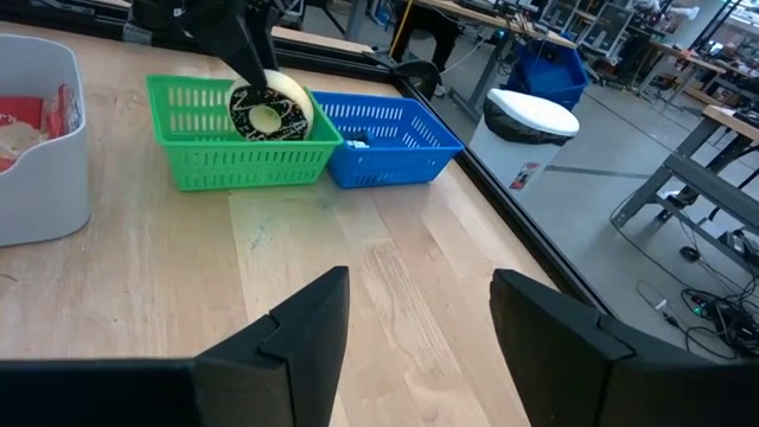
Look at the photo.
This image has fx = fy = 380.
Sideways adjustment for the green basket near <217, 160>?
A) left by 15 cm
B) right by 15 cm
A
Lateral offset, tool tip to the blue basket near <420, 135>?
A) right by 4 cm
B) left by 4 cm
A
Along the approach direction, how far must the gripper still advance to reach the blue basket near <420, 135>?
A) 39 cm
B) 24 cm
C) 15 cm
A
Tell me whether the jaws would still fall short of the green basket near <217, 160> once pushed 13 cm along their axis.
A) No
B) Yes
B
